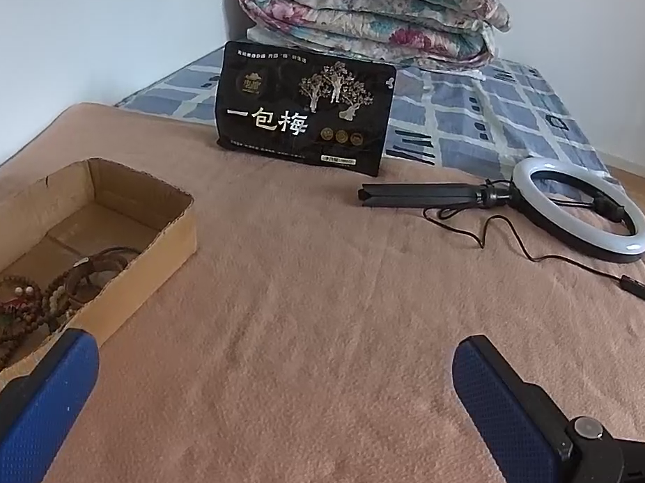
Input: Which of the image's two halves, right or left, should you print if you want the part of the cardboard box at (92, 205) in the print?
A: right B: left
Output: B
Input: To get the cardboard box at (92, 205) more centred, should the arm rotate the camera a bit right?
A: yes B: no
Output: B
